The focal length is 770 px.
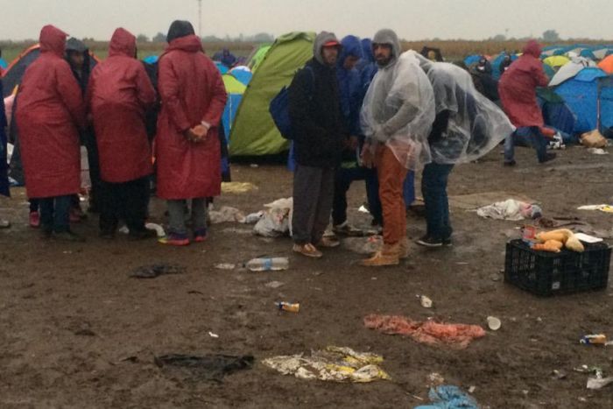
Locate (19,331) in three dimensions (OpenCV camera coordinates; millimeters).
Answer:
(-1794, 794, 4789)

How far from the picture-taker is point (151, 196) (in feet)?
29.6

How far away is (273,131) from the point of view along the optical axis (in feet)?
37.0

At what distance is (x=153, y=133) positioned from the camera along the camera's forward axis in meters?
7.11

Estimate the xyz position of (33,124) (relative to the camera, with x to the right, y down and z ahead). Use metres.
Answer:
(-2.36, -0.69, 6.62)

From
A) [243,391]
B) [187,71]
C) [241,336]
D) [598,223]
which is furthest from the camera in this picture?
[598,223]

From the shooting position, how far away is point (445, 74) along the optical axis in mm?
6184

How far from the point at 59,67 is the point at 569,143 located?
34.2 feet

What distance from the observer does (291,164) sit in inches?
265

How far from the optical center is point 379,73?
6.10m

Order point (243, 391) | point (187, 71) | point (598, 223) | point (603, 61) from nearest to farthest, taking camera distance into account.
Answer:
point (243, 391)
point (187, 71)
point (598, 223)
point (603, 61)

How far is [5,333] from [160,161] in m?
2.28

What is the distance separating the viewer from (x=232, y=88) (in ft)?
39.4

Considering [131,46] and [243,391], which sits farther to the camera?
[131,46]

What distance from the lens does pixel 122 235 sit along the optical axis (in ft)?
23.9

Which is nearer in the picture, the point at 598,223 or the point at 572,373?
the point at 572,373

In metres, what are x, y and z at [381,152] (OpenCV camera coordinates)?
(0.60, -0.41, 6.12)

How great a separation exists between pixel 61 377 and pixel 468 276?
10.6 ft

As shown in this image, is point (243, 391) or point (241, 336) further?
point (241, 336)

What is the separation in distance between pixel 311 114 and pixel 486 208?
283cm

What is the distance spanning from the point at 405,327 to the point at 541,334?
0.85m

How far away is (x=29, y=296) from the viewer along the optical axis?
5492 mm

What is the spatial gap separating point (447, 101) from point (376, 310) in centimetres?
195
